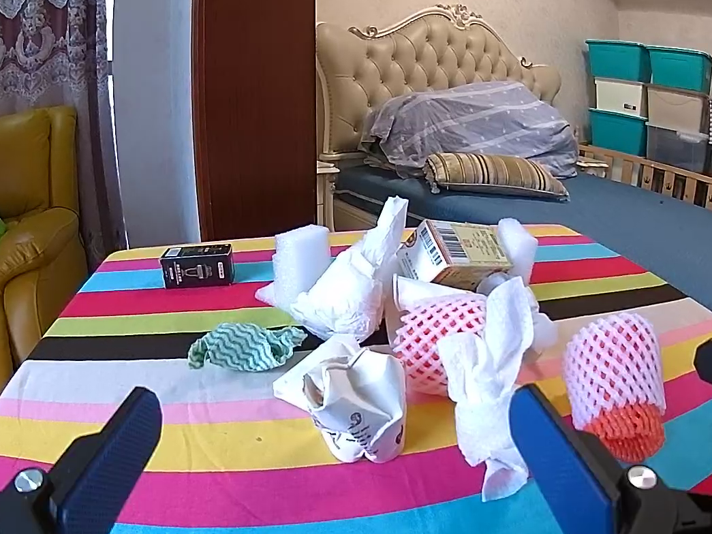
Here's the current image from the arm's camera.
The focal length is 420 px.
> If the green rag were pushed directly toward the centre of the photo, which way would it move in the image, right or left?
right
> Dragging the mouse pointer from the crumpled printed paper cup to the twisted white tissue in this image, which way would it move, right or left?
right
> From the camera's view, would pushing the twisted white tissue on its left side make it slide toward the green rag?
no
